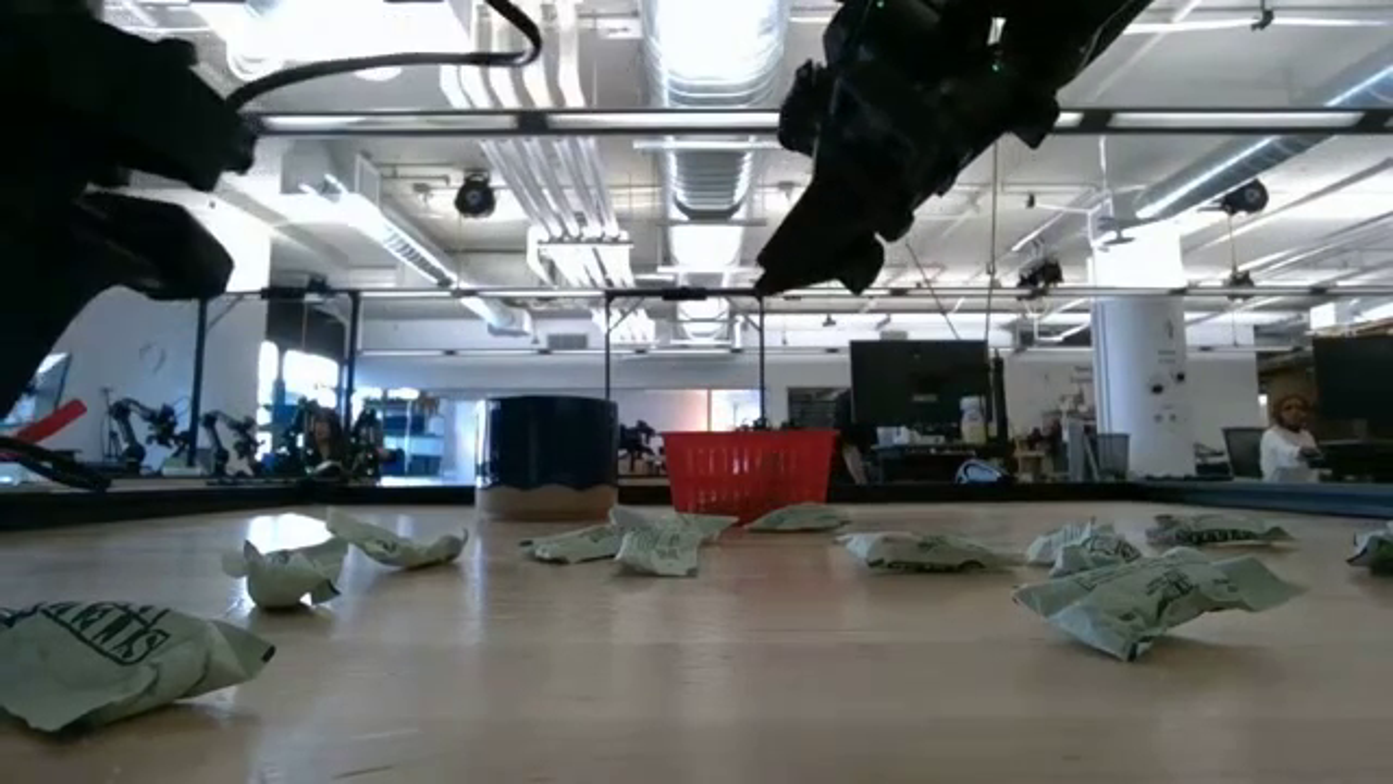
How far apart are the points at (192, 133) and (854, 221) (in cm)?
30.7
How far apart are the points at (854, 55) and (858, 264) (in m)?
0.12
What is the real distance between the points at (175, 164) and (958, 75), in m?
0.41
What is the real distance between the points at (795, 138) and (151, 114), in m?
0.35
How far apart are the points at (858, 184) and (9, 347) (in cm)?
37.9
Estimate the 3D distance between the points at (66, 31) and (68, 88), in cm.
2.2
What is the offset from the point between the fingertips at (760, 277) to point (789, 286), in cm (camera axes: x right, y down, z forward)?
1.9, 0.3, 1.6
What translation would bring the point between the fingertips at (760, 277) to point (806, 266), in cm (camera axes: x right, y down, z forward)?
3.1, -1.0, 2.1
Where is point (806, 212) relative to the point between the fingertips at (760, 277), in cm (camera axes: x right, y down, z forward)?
2.4, -3.4, -2.2
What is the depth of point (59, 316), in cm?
26.4
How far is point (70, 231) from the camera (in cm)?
27.3
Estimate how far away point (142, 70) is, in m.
0.23
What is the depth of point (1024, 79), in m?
0.44
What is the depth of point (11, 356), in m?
0.25
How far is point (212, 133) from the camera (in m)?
0.26
